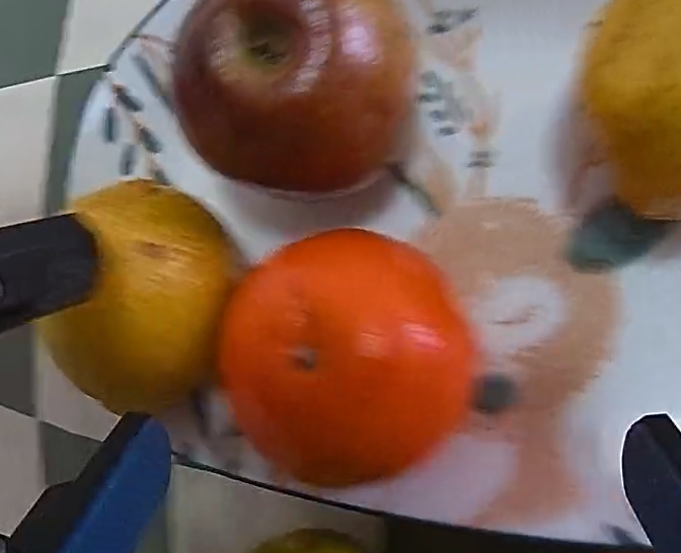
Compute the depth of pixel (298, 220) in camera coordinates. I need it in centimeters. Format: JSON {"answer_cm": 18.6}
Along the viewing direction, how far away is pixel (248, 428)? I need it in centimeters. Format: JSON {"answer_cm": 14.2}
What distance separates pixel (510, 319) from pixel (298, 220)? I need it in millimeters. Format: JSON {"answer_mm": 69}
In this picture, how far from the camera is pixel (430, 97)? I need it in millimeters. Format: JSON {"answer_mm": 169}
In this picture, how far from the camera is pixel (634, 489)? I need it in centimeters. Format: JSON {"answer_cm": 10.1}
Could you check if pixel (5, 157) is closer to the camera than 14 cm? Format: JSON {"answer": false}
